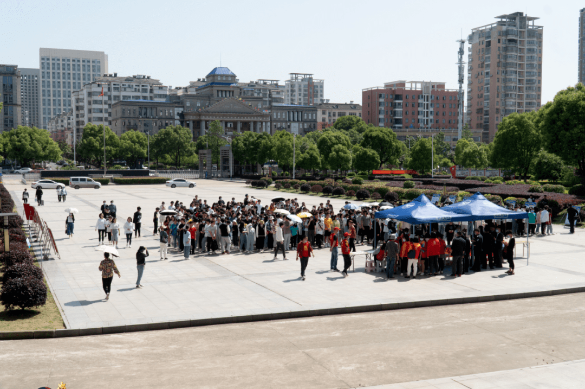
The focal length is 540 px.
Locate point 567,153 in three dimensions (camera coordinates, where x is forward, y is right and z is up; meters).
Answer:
(42.91, 21.92, 3.28)

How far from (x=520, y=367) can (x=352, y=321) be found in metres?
4.20

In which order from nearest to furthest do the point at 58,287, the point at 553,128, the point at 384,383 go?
the point at 384,383, the point at 58,287, the point at 553,128

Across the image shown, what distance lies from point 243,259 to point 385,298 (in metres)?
7.54

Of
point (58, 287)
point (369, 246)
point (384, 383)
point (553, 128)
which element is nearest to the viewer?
point (384, 383)

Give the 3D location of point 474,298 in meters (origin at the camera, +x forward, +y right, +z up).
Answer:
(15.18, 5.14, -2.93)

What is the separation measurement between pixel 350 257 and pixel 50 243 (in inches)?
478

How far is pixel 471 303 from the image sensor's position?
49.5ft

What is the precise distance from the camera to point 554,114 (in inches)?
1699

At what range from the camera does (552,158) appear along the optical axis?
50.7 m

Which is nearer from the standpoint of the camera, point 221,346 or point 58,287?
point 221,346

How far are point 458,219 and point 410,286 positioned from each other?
439 centimetres

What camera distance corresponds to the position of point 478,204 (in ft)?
68.6

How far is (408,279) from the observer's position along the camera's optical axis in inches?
696

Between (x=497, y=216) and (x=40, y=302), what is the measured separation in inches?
618

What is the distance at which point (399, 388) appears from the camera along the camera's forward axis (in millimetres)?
8992

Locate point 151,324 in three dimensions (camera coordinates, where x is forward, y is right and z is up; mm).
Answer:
(12555, -3280, -3021)

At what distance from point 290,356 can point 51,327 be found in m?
5.67

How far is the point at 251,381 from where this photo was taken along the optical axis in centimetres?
933

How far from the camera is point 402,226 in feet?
79.0

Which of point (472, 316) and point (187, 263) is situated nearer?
point (472, 316)

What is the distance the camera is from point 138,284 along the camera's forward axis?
16.1 meters

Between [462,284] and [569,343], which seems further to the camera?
[462,284]
